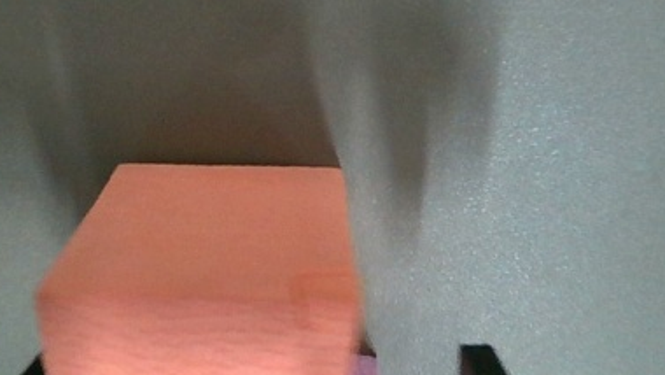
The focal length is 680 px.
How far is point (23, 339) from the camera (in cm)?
20.4
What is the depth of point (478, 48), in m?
0.170
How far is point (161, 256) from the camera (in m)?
0.137
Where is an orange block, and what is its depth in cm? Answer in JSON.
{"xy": [198, 304], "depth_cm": 12.4}
